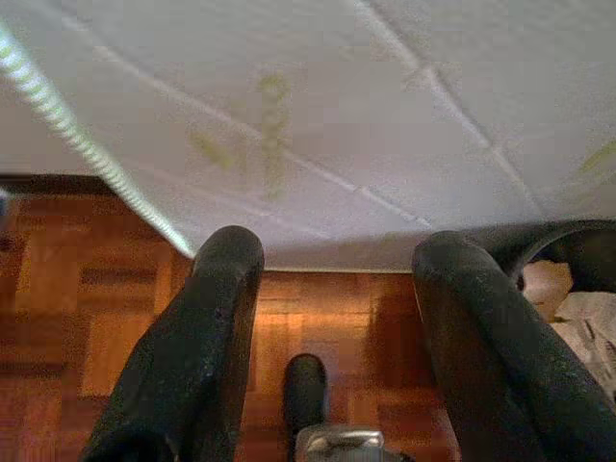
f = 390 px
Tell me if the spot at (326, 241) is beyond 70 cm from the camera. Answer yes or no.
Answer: No.
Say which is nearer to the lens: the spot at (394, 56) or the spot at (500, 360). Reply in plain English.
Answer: Closer: the spot at (500, 360)
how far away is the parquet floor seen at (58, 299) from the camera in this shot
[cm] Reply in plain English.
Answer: That's 64 cm.
